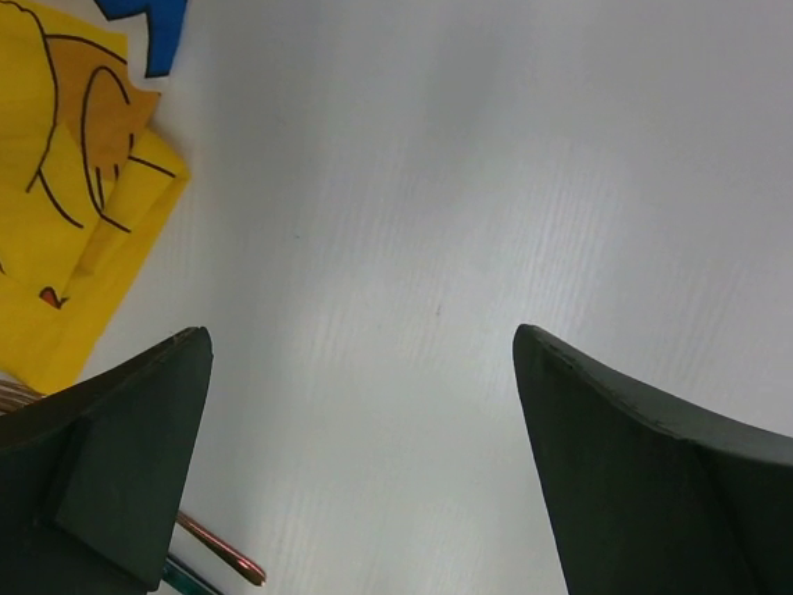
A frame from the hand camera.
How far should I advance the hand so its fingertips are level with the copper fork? 6.0 centimeters
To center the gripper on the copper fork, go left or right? left
